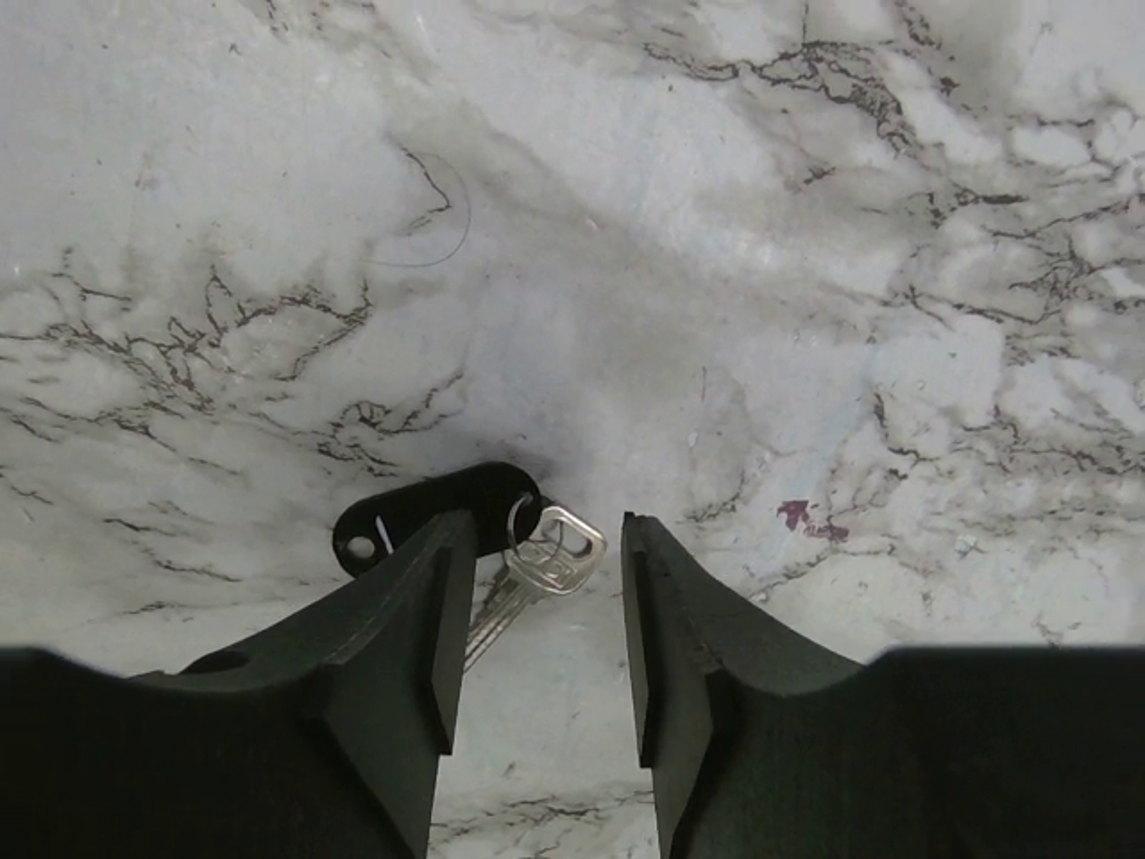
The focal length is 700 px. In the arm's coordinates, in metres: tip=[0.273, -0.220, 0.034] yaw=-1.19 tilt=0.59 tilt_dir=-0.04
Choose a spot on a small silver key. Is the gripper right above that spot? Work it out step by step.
Small silver key: pixel (542, 568)
Spot straight below the gripper: (532, 499)
Offset right in the picture ≈ 0.003 m
Offset up in the picture ≈ -0.022 m
Picture right, in the arm's axes = (cos(yaw), sin(yaw)) = (cos(-1.19), sin(-1.19)) = (0.372, -0.928)
Picture up, in the arm's axes = (-sin(yaw), cos(yaw)) = (0.928, 0.372)
Move = offset right × picture right + offset up × picture up = 0.003 × (0.372, -0.928) + (-0.022) × (0.928, 0.372) = (-0.019, -0.011) m
New position = tip + move = (0.273, -0.220) + (-0.019, -0.011) = (0.254, -0.231) m
Distance to move = √((-0.019)² + (-0.011)²) = 0.022 m
Lined up (within 0.02 m)? 0.022 ≥ 0.02, so no
